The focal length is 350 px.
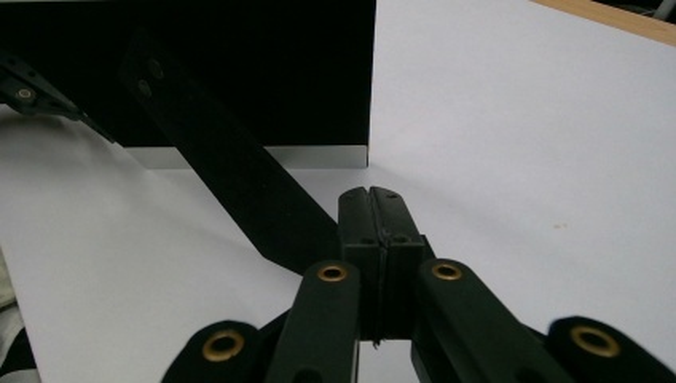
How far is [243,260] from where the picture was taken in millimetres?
197

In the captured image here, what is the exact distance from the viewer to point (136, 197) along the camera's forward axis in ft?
0.748

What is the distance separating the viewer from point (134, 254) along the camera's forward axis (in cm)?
20.2

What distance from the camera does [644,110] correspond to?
261mm

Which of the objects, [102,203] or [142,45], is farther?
[102,203]

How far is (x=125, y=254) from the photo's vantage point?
20.3 cm

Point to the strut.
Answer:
(231,177)

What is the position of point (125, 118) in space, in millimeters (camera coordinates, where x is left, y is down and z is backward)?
(125, -42, -202)

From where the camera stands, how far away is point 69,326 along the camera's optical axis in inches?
7.02

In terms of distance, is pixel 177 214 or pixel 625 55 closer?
pixel 177 214

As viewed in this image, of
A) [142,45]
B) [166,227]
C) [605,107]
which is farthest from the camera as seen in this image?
[605,107]

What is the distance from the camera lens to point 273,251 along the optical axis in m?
0.187

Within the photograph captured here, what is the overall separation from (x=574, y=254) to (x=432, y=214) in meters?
0.079

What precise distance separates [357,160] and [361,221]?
140mm

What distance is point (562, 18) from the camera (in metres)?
0.348

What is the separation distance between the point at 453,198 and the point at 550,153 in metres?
0.083

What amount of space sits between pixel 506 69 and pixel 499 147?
0.099 metres

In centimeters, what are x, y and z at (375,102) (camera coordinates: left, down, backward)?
(-3.0, -7.1, -27.8)
